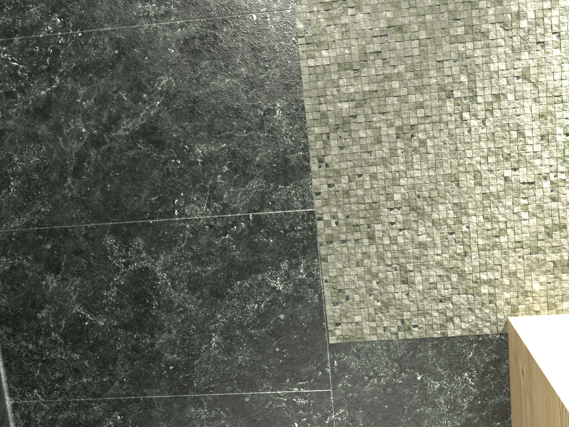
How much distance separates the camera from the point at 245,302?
4.89 feet

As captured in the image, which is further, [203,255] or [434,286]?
[203,255]

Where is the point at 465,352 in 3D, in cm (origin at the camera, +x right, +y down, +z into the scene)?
(52, 40, 137)

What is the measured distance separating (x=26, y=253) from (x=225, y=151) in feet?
2.30

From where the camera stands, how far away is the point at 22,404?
1701 millimetres

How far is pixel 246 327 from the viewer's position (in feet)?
4.92

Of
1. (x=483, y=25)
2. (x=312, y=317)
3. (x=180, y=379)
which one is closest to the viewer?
(x=483, y=25)

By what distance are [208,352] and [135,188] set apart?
535 millimetres

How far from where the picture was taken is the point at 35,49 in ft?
4.96

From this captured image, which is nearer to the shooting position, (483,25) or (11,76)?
(483,25)

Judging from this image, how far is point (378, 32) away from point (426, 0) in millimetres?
149

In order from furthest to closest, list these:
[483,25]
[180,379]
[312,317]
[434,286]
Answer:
[180,379] > [312,317] > [434,286] > [483,25]

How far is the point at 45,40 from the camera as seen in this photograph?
150 cm

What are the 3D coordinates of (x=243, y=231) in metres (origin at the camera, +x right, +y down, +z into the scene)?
(-0.12, 0.05, 1.46)

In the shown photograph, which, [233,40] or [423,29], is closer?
[423,29]

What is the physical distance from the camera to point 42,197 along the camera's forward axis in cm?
158

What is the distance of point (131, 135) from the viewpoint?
1.49m

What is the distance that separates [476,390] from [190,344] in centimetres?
87

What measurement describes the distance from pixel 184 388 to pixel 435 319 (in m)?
0.80

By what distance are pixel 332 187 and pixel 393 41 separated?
0.43 metres

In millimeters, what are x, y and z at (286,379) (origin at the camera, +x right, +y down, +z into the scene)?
(6, 502, 1496)

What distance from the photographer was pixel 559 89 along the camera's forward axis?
120cm

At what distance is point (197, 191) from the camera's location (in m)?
1.47
